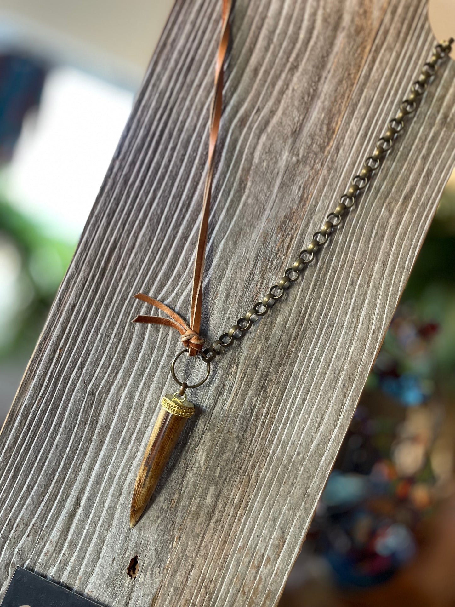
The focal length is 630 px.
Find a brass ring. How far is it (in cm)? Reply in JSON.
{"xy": [182, 382], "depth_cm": 24.9}
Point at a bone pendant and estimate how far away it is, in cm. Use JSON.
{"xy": [159, 451], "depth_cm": 24.2}
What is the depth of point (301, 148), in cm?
26.2
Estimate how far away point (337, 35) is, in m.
0.266
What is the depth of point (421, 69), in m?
0.261
